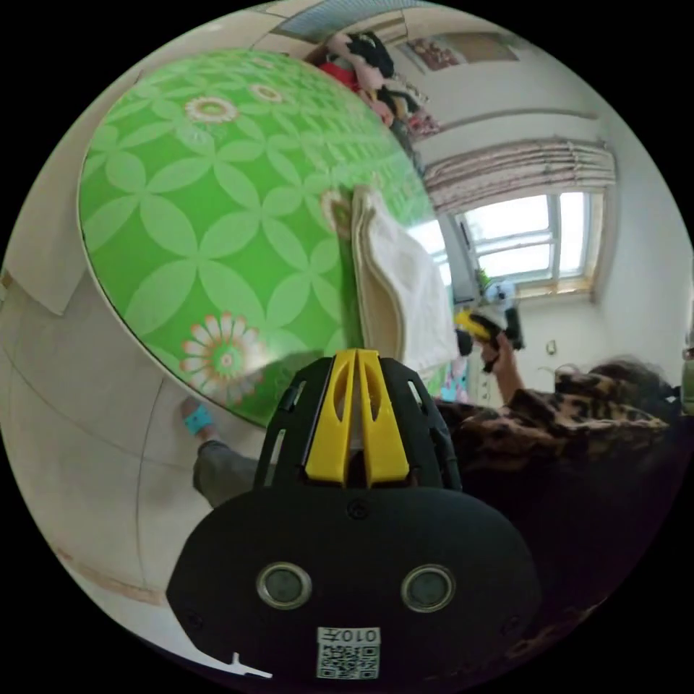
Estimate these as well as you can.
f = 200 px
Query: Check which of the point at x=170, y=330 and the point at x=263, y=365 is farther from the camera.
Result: the point at x=263, y=365
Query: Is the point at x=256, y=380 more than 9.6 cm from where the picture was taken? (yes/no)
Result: yes
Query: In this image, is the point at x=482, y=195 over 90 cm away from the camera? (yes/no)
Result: yes
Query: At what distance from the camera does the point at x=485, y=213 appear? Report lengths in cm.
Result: ~183.2 cm
